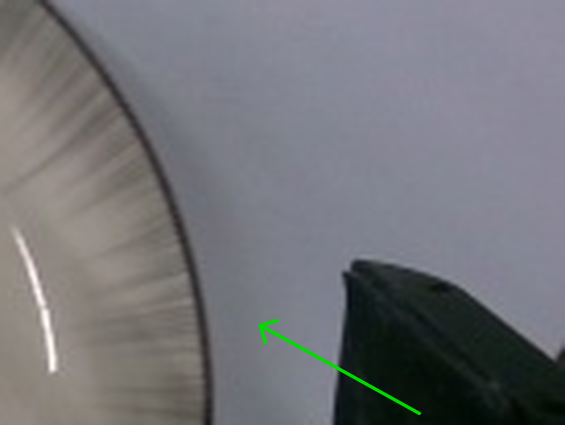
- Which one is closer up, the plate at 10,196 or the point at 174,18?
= plate at 10,196
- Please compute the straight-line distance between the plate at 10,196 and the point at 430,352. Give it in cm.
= 9.0
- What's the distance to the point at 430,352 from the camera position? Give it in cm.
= 9.0
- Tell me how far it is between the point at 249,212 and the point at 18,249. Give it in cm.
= 4.8
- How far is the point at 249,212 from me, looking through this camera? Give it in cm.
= 18.2
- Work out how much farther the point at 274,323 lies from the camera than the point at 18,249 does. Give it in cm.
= 2.5
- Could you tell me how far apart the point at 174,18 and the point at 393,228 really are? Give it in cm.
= 6.1
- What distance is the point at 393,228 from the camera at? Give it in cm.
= 19.2
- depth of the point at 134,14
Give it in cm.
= 18.0
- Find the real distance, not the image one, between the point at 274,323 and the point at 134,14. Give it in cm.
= 6.7
